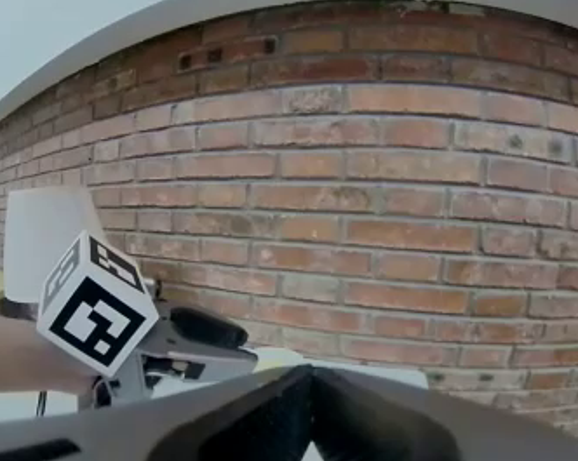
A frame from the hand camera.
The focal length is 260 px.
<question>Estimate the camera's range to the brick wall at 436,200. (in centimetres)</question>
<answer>Depth: 39.1 centimetres.</answer>
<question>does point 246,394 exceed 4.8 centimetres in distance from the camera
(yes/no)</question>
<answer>Yes.</answer>
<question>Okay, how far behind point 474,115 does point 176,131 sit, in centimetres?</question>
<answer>17.2 centimetres, approximately.</answer>
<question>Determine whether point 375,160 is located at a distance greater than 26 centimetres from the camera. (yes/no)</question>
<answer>Yes.</answer>
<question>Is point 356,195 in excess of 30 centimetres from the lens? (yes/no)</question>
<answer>Yes.</answer>
